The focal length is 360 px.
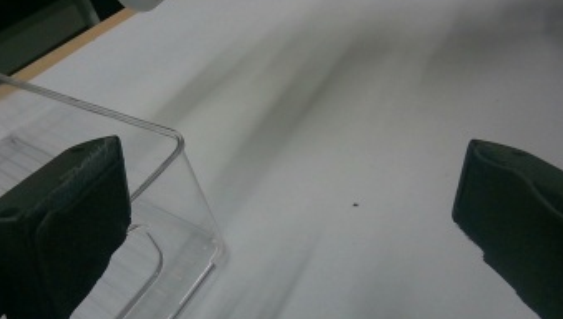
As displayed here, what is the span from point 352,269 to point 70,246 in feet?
0.44

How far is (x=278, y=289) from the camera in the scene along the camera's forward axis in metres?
0.17

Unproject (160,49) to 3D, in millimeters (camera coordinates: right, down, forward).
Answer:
(-133, -121, 391)

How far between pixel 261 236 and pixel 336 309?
0.181ft

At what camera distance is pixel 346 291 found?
166 mm

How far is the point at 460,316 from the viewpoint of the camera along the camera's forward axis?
0.495ft

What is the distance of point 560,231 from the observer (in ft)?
0.23

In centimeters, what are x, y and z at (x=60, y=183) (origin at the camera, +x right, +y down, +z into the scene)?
(-4.3, 0.5, 6.8)

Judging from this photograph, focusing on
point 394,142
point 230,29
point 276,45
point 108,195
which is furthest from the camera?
point 230,29

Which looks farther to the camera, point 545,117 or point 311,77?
point 311,77

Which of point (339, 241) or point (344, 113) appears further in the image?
point (344, 113)

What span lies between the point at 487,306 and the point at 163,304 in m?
0.15

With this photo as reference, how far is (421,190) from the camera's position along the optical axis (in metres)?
0.20

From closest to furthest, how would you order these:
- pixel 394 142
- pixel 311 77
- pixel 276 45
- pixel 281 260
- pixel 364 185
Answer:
1. pixel 281 260
2. pixel 364 185
3. pixel 394 142
4. pixel 311 77
5. pixel 276 45

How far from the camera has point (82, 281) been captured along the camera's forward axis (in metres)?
0.07

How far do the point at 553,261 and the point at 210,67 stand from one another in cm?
31.5

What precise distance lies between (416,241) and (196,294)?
11.1 cm

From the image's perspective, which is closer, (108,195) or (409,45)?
(108,195)

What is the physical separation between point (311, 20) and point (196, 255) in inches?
11.26

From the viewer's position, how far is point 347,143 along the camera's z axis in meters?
0.24

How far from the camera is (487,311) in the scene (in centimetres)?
15.1

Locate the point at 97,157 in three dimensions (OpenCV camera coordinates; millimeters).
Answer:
(-42, -1, 79)

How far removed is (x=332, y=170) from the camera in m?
0.22
